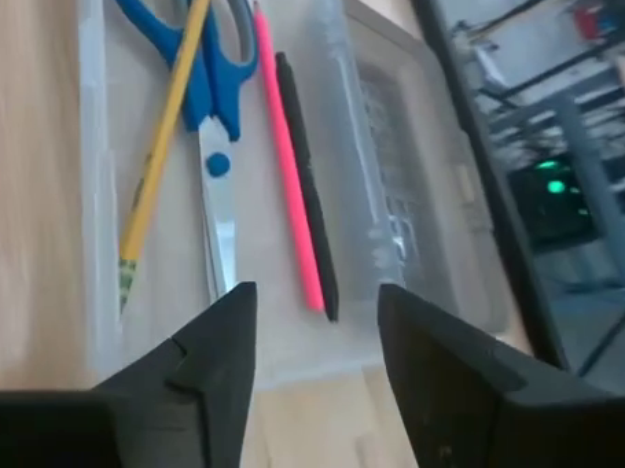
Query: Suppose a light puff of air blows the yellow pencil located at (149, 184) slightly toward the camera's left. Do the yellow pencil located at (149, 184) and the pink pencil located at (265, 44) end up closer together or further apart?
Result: further apart
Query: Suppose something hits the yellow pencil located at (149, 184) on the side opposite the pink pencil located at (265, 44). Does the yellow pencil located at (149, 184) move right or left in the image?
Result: right
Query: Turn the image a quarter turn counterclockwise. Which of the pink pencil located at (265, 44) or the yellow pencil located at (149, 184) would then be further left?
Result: the pink pencil
